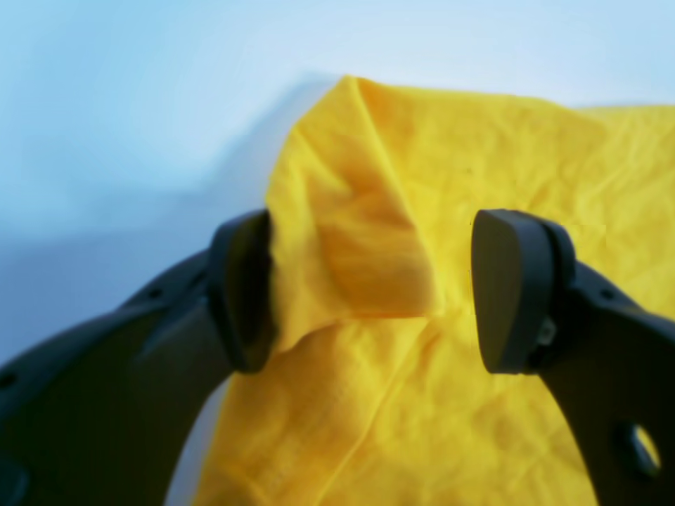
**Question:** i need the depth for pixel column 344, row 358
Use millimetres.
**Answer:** 115

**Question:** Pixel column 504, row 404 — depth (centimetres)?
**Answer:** 14.5

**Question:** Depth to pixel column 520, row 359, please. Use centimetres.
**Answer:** 7.9

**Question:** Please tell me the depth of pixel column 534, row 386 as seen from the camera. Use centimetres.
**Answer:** 14.8

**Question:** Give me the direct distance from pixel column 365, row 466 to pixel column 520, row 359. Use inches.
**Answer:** 3.2

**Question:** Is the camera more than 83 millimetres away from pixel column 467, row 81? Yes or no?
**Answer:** Yes.

